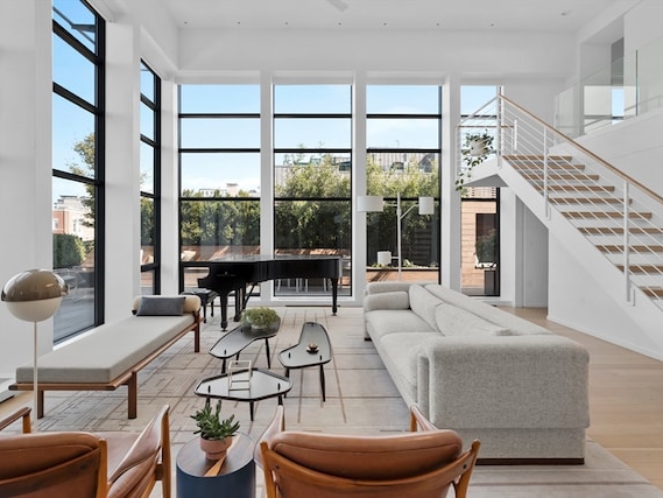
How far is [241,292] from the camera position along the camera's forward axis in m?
6.93

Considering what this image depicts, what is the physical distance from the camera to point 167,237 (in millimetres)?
8140

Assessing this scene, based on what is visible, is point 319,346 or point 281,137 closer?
point 319,346

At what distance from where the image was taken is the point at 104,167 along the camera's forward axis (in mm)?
5968

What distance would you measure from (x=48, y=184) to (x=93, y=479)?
3868 millimetres

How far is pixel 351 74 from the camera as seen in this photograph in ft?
27.2

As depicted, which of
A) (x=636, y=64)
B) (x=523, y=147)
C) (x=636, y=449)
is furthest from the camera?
(x=523, y=147)

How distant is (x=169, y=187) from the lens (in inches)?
320

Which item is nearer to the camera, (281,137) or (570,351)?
(570,351)

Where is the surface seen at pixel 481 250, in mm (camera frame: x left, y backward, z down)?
(-3178, -8846, 25)

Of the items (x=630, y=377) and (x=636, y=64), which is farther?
(x=636, y=64)

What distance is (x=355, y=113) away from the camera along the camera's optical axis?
8286 mm

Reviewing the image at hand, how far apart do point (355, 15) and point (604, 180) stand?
508 centimetres

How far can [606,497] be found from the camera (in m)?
2.27

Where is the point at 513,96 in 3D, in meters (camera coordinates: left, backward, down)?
(-3.70, -8.55, -3.12)

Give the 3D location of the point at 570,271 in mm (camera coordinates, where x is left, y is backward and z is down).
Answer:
(-3776, -6666, 351)

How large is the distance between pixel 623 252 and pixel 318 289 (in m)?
5.45

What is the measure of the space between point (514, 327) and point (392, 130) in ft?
21.3

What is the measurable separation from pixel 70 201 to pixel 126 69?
217cm

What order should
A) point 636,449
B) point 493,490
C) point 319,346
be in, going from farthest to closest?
point 319,346 → point 636,449 → point 493,490

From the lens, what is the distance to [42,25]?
4028 mm

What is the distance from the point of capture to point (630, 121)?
5.45 m

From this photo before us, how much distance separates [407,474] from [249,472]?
798mm
